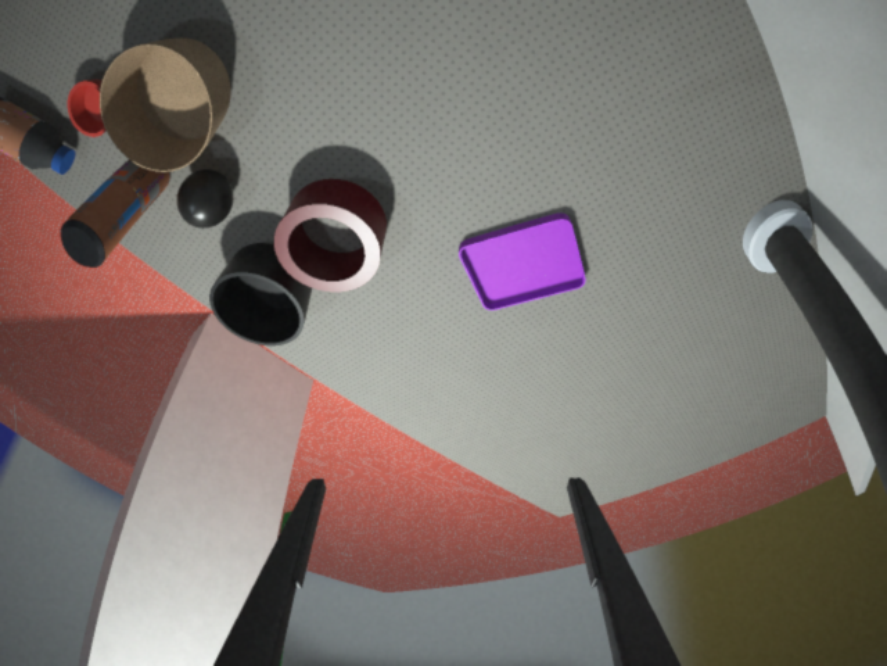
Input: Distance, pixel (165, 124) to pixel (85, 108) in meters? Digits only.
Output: 0.11
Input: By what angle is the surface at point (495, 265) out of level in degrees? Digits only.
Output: 0
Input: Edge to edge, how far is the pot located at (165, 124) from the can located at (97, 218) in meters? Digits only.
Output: 0.02
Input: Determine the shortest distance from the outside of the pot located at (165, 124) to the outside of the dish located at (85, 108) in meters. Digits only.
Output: 0.02
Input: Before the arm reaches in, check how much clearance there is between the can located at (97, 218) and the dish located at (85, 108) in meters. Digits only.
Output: 0.04
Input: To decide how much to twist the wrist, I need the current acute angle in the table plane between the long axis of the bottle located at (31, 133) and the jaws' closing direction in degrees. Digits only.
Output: 38
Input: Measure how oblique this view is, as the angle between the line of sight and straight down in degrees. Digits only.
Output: 47
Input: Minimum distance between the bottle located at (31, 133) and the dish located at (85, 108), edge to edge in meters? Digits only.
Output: 0.03
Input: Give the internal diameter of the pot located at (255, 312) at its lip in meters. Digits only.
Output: 0.10
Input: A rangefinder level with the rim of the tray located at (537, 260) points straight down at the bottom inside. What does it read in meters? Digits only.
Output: 0.01
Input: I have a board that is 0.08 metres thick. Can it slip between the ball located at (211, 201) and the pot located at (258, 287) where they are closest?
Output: No.
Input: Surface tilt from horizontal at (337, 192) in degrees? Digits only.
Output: 90
